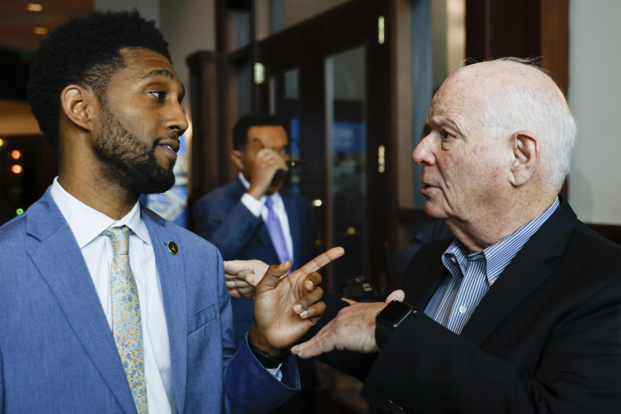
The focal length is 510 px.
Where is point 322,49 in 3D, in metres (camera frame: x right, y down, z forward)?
(0.08, -1.05, 3.40)

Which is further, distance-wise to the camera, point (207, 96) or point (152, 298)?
point (207, 96)

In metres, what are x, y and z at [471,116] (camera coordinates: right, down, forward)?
(0.37, -0.21, 1.16)

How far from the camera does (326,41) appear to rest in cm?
336

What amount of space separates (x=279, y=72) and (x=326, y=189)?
1.10m

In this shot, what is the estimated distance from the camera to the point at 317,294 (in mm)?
1129

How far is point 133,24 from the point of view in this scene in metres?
1.22

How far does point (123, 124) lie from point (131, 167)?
0.31 ft

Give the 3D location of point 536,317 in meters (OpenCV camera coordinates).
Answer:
(0.45, 0.22, 1.01)

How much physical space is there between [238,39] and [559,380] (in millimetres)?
4451

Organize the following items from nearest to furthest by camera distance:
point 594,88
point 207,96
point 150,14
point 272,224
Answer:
1. point 594,88
2. point 272,224
3. point 207,96
4. point 150,14

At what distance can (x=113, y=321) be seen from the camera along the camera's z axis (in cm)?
104

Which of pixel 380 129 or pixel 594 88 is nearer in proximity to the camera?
pixel 594 88

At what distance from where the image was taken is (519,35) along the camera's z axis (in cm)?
195

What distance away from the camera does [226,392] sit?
125 cm

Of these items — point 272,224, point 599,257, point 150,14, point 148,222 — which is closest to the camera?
point 599,257

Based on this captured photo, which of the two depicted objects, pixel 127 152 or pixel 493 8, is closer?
pixel 127 152

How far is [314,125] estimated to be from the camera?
3498mm

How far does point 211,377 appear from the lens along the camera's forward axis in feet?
3.87

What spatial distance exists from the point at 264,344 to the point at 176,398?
22 cm

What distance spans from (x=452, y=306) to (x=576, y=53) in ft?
3.89

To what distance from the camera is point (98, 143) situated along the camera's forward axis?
3.67ft

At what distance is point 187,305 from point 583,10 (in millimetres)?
1700
